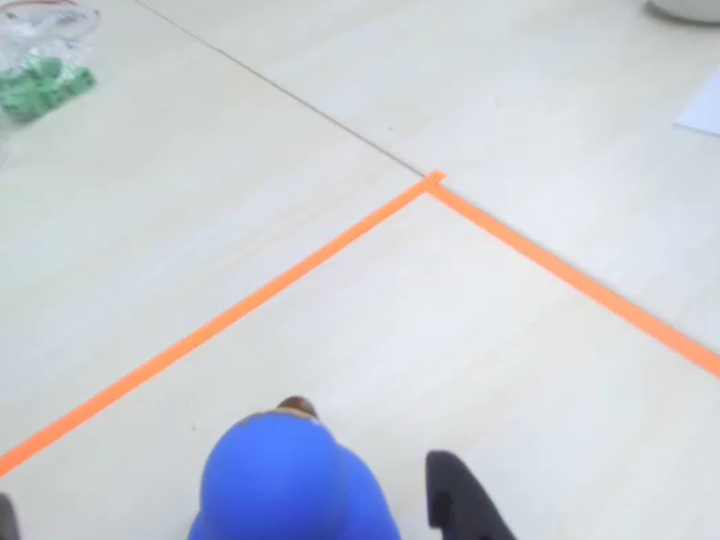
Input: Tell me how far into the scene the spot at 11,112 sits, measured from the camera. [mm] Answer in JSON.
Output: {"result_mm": 338}
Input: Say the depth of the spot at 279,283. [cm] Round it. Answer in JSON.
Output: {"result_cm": 23}
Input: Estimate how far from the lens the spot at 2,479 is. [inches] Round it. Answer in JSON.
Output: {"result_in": 7}
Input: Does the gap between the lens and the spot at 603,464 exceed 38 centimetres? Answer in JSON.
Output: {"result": false}
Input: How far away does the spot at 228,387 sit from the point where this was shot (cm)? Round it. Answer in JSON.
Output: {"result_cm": 19}
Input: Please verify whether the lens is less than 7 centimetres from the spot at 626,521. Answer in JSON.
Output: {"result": false}
